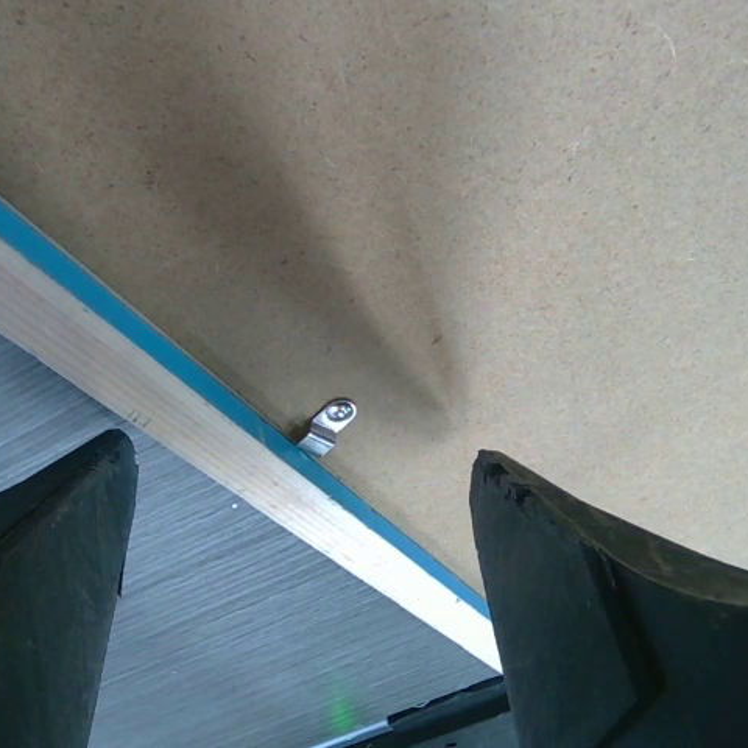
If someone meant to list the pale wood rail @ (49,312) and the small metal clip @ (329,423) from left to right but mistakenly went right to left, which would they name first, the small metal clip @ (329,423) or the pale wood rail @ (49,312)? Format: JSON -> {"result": "the small metal clip"}
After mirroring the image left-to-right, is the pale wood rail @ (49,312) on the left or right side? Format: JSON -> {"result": "right"}
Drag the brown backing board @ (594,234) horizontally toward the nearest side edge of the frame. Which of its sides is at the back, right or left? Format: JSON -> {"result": "left"}
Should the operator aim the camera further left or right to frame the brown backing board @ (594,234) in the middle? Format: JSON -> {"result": "right"}
